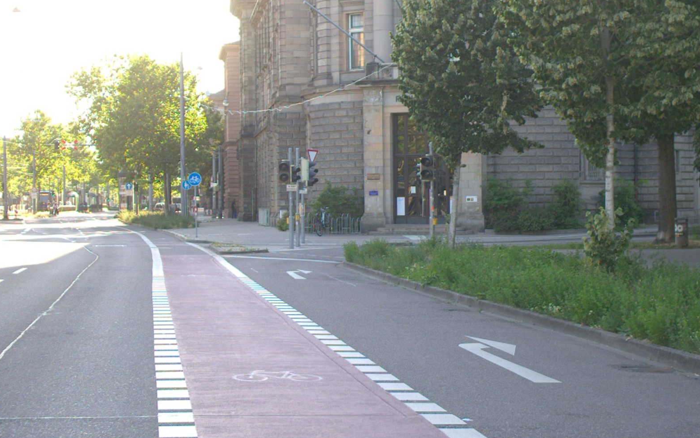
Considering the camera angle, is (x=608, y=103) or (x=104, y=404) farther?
(x=608, y=103)

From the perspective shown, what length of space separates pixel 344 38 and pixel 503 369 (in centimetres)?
5930

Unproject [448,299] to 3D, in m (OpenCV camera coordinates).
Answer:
(1.65, 1.34, 25.61)

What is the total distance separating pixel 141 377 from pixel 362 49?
60186mm

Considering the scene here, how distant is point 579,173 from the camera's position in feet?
227

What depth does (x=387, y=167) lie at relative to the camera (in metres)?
69.5

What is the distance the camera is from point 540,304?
21.5m

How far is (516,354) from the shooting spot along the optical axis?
1597 centimetres

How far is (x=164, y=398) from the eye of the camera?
38.6ft

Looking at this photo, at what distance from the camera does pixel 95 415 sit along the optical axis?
35.3ft

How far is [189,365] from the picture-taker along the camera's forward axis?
46.5 ft

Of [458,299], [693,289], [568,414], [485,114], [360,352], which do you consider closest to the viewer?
[568,414]

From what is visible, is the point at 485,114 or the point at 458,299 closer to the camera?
the point at 458,299

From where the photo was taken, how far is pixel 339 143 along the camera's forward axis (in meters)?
72.7

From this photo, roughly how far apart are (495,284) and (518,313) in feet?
7.61

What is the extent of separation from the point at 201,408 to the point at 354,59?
6199cm

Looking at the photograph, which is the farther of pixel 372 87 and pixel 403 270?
pixel 372 87

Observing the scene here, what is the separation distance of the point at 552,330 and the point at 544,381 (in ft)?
20.3

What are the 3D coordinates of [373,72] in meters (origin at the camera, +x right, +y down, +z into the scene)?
(1.09, -6.85, 71.92)

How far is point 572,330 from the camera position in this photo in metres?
19.3

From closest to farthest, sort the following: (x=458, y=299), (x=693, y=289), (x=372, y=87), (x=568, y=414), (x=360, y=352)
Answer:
(x=568, y=414) → (x=360, y=352) → (x=693, y=289) → (x=458, y=299) → (x=372, y=87)

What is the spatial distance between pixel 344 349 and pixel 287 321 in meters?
3.93

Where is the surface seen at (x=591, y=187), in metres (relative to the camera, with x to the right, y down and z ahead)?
(10.78, -1.39, 68.30)
